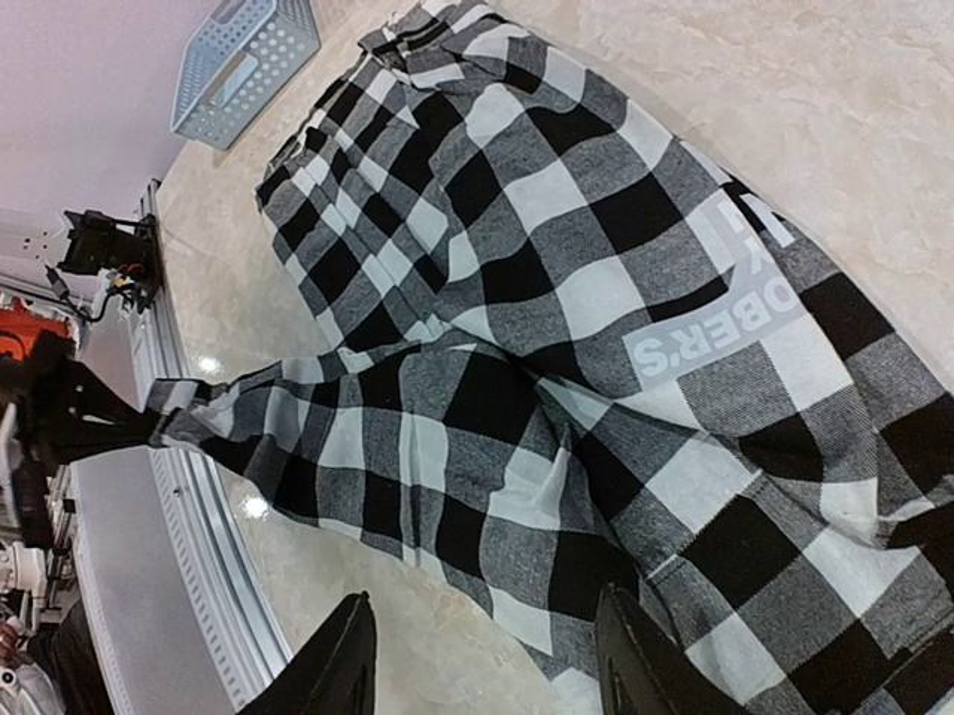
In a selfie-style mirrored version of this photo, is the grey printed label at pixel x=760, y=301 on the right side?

No

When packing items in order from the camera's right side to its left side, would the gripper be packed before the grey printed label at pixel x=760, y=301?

No

